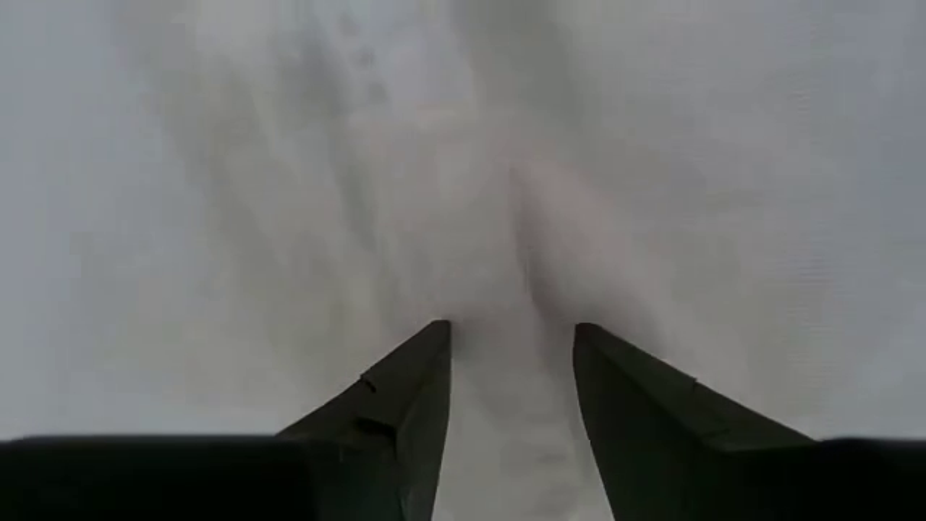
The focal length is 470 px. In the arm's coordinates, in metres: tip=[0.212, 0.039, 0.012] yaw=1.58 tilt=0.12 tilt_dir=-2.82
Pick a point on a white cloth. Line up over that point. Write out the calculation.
White cloth: pixel (492, 217)
Spot straight below the gripper: (506, 319)
Gap right in the image ≈ -0.004 m
Gap up in the image ≈ 0.027 m
Image right, in the arm's axes = (cos(yaw), sin(yaw)) = (cos(1.58), sin(1.58)) = (-0.009, 1.000)
Image up, in the arm's axes = (-sin(yaw), cos(yaw)) = (-1.000, -0.009)
Move = gap right × image right + gap up × image up = -0.004 × (-0.009, 1.000) + 0.027 × (-1.000, -0.009) = (-0.027, -0.004) m
Target = tip + move = (0.212, 0.039) + (-0.027, -0.004) = (0.185, 0.035) m
Distance to move = √((-0.027)² + (-0.004)²) = 0.027 m
Lined up before moving (within 0.02 m)? 0.027 ≥ 0.02, so no
